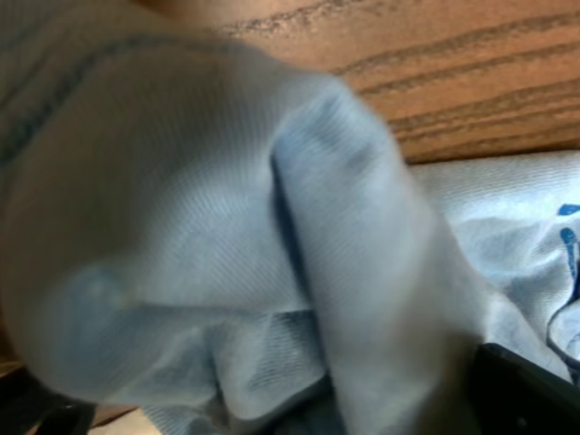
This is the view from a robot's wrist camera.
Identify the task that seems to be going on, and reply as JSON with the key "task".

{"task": "handling a piece of light blue fabric"}

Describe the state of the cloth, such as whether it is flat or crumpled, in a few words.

Crumpled and bunched up

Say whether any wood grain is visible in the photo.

Yes, wood grain is visible at the top of the photo.

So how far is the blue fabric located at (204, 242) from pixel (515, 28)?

Best guess: 3.5 inches.

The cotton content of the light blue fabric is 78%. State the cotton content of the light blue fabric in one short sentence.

The cotton content of the light blue fabric is 78%.

